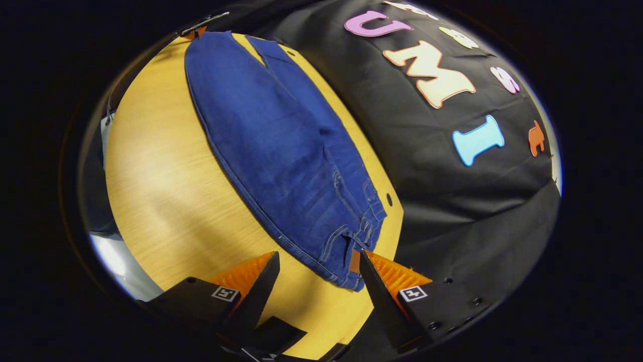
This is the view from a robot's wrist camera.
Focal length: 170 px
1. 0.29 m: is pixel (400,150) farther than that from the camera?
Yes
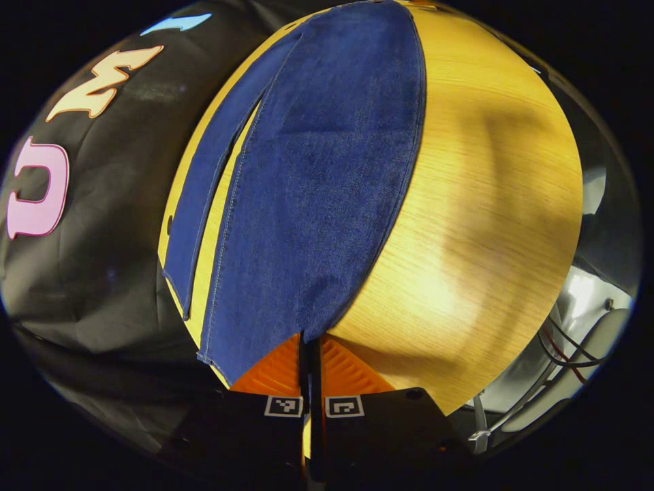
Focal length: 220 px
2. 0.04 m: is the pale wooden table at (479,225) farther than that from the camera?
Yes
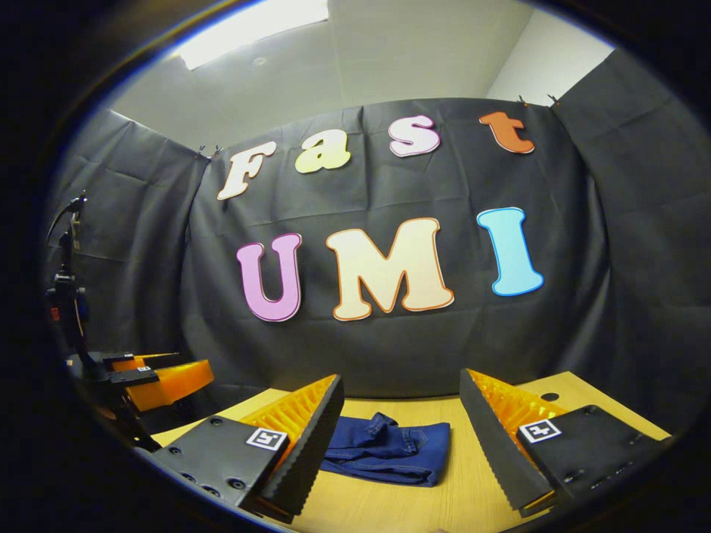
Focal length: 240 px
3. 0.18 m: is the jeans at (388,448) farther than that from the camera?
Yes
